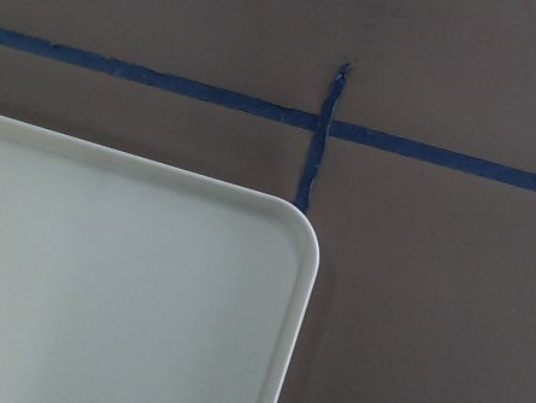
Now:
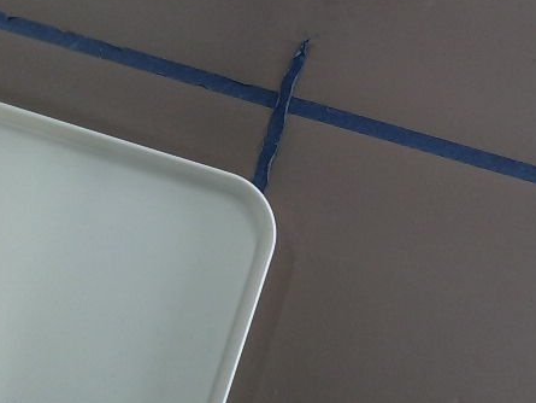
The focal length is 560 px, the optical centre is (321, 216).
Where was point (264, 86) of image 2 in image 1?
[305, 109]
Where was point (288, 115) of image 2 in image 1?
[329, 137]
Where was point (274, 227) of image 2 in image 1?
[317, 248]
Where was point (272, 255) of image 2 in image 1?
[316, 276]
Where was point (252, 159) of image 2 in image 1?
[294, 182]
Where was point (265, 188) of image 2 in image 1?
[307, 210]
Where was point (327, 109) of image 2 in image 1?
[366, 131]
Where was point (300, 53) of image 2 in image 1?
[340, 77]
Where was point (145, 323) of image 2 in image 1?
[189, 345]
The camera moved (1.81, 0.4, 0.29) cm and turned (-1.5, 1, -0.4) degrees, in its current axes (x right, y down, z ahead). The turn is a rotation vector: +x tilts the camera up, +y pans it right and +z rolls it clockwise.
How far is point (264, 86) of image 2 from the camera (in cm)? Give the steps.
In image 1: (305, 109)
Lens distortion: small
With the camera's turn undone = (305, 109) rotated by (1.5, -1, 0.4) degrees = (296, 94)
Disparity in x = 296 − 264 = 32 px
Pixels from centre = 296 − 321 = -25 px
Depth = (focal length × move right − pixels from centre × move ahead) / disparity = (560 × 1.81 − (-25) × 0.29) / 32 = (1013.6 − (-7.25)) / 32 = 1020.85 / 32 = 31.9 cm
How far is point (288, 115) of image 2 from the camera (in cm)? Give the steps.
In image 1: (329, 137)
Lens distortion: small
With the camera's turn undone = (329, 137) rotated by (1.5, -1, 0.4) degrees = (320, 122)
Disparity in x = 320 − 288 = 32 px
Pixels from centre = 320 − 321 = -1 px
Depth = (focal length × move right − pixels from centre × move ahead) / disparity = (560 × 1.81 − (-1) × 0.29) / 32 = (1013.6 − (-0.29)) / 32 = 1013.89 / 32 = 31.7 cm
